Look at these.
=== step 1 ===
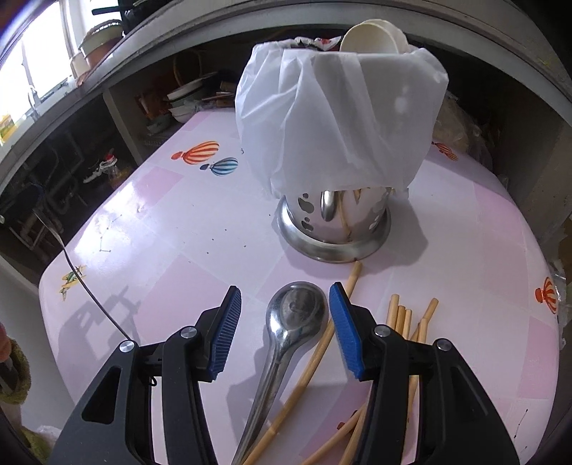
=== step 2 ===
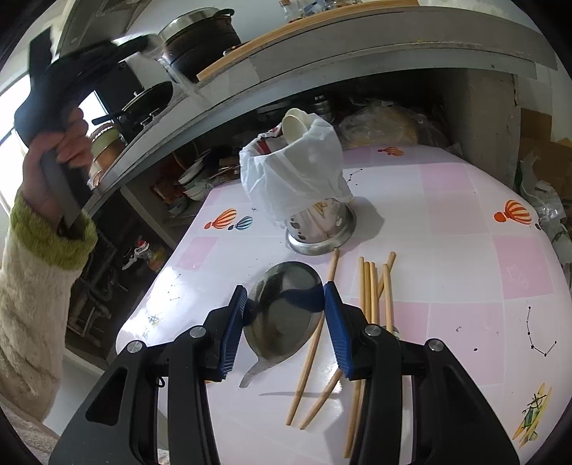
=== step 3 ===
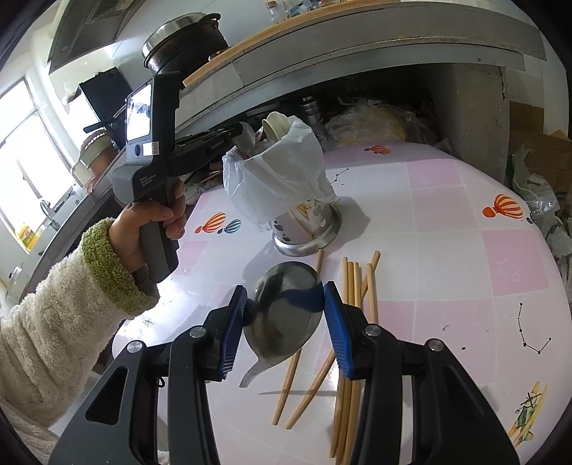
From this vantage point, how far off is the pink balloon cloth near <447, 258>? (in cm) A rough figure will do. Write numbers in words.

Twenty-two centimetres

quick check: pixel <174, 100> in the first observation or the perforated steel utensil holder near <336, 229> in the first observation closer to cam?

The perforated steel utensil holder near <336, 229> in the first observation

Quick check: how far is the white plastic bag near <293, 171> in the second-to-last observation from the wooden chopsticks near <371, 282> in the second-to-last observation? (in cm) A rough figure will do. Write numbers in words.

Sixteen centimetres

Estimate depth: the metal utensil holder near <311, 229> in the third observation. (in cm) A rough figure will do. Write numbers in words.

Thirty-one centimetres

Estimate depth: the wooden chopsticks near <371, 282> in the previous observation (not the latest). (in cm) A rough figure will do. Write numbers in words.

Twenty-four centimetres

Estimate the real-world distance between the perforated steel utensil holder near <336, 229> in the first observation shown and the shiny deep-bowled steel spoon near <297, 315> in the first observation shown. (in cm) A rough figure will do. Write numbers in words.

Eight centimetres

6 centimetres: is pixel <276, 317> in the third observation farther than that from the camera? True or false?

True

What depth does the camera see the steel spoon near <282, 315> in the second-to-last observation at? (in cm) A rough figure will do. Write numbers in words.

Eleven centimetres

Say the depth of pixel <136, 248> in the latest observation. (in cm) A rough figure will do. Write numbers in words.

Nineteen centimetres

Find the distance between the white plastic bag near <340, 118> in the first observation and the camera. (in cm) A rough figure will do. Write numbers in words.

Nine centimetres

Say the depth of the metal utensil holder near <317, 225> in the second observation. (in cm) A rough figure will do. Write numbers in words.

Thirty centimetres

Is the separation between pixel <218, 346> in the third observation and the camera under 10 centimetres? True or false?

True

